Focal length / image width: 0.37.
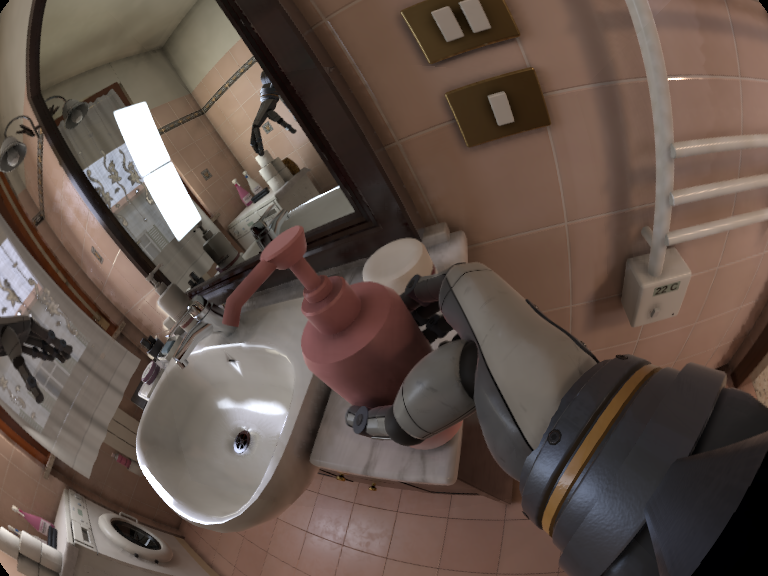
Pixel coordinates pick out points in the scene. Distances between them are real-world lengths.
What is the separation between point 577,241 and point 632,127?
208 mm

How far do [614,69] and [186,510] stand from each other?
2.607ft

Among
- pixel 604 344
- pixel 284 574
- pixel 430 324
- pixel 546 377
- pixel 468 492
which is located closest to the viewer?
pixel 546 377

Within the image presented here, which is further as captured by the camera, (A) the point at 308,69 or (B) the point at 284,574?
(B) the point at 284,574

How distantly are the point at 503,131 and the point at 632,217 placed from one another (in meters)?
0.26

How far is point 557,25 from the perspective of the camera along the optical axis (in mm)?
184

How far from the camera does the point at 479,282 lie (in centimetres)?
11.5

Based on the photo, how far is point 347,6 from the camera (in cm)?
22.2

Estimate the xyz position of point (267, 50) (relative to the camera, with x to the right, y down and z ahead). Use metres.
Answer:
(-0.140, -0.286, 0.238)

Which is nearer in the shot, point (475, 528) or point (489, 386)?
point (489, 386)

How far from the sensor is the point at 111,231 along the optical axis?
552mm

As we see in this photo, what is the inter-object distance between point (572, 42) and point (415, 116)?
23.3 centimetres

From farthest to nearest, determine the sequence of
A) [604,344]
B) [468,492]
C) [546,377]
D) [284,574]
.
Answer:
1. [284,574]
2. [468,492]
3. [604,344]
4. [546,377]

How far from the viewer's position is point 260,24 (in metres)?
0.21

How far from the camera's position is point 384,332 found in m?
0.14

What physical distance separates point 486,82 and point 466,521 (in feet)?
3.74

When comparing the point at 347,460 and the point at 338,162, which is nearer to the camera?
the point at 347,460

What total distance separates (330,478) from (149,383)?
0.86 metres

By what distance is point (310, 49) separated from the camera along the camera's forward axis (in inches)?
9.33

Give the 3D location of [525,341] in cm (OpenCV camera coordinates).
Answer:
(4.2, 1.6, 7.7)

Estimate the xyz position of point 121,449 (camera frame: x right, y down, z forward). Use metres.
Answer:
(-1.494, 0.919, 0.932)

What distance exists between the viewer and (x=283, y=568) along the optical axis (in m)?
0.76

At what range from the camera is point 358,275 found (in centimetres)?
47.1
